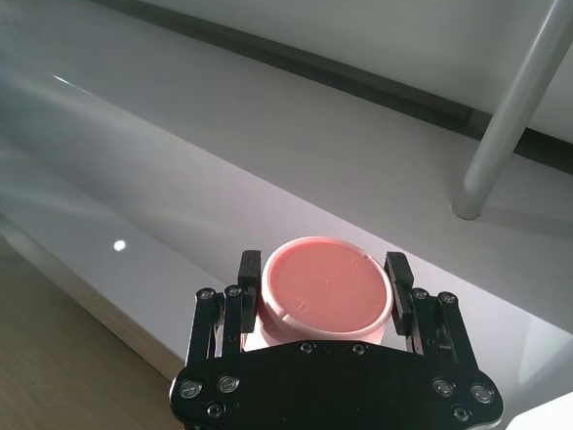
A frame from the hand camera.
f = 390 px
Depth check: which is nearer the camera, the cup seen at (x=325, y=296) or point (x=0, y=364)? The cup seen at (x=325, y=296).
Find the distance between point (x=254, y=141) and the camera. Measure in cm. About 79.9 cm.
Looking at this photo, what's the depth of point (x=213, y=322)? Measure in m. About 0.138 m.
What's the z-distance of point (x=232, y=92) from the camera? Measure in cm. About 93.4 cm.
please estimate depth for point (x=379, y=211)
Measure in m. About 0.662 m.
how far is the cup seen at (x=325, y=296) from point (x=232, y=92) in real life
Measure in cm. About 86.2 cm.
